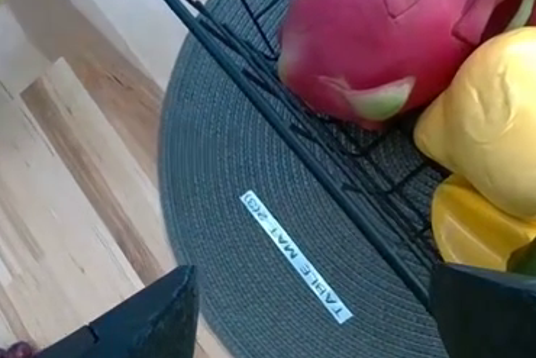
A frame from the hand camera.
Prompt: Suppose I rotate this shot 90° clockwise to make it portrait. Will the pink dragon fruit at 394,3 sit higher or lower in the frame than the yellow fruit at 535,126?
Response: higher

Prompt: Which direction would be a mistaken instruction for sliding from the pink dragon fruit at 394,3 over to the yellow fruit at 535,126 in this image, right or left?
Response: left

